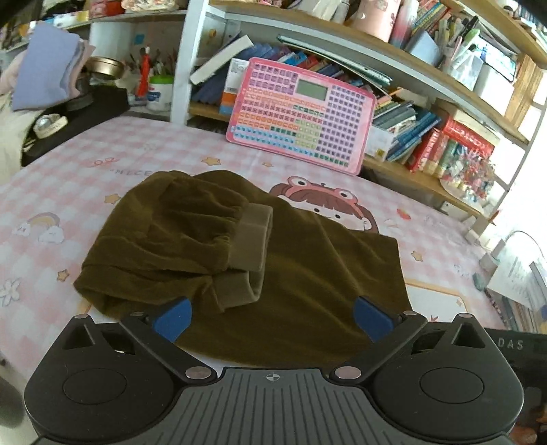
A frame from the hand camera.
Depth of the pink checked mat @ [103, 161] from the viewer? Roughly is fine. Answer: 0.38 m
So how far away from us is the pink keyboard toy @ [301, 113] in this picture? Roughly is fine. Answer: 0.53 m
Checking: how far is the pink checked mat @ [103, 161] from the pink keyboard toy @ [301, 113]? Roughly is fine. Answer: 0.43 m
please estimate depth for the shelf @ [427, 178]
Roughly is fine. Answer: 0.65 m
Distance of the point at [57, 242] from the lens? Roughly is fine. Answer: 0.23 m
Depth estimate for the trousers @ [308, 281], please. Roughly is fine. Answer: 0.27 m
Estimate depth: the point at [150, 430]. Roughly is fine. Answer: 0.04 m
